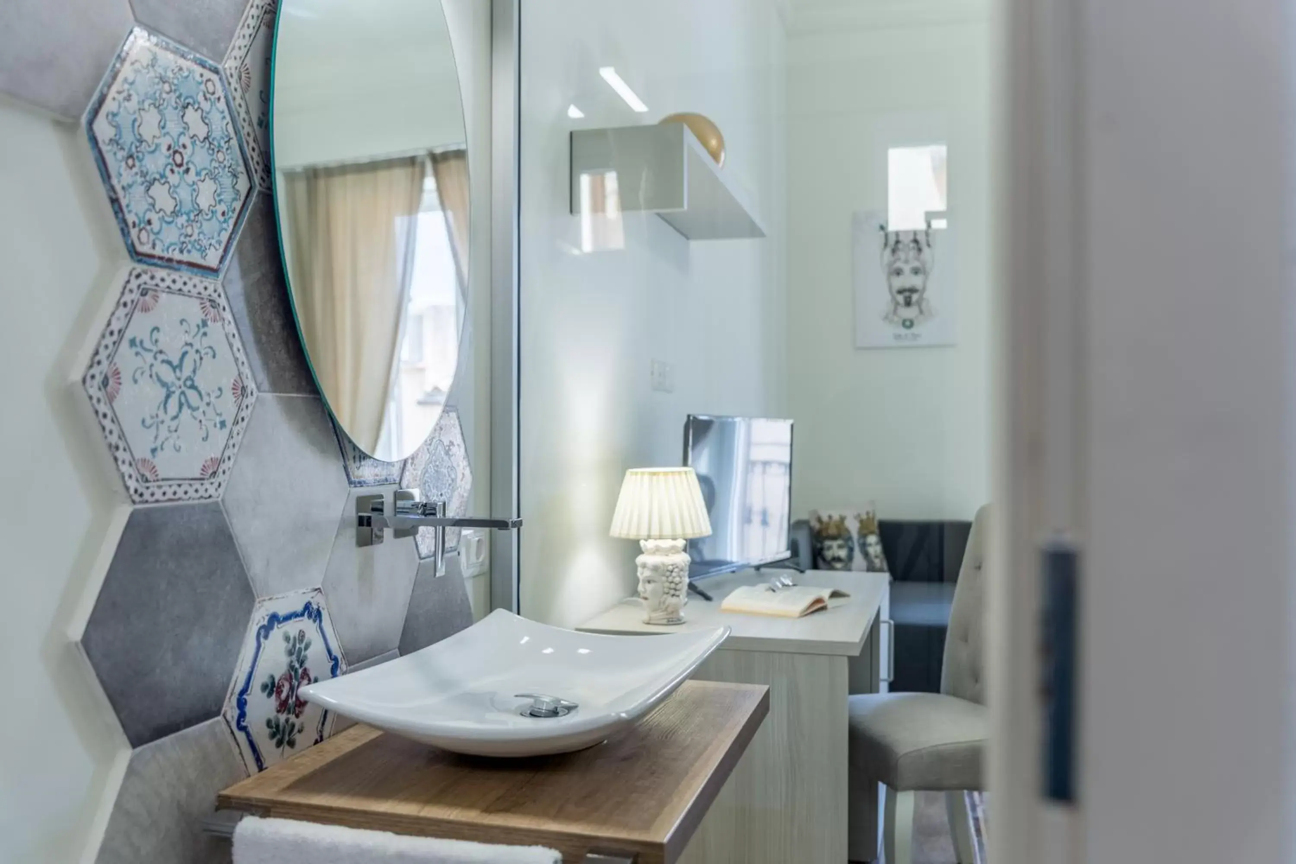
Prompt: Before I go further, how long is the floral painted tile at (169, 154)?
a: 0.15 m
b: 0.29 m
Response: b

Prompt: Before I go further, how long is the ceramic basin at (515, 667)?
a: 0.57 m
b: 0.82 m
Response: a

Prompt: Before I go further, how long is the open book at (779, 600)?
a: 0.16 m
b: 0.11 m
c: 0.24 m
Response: c

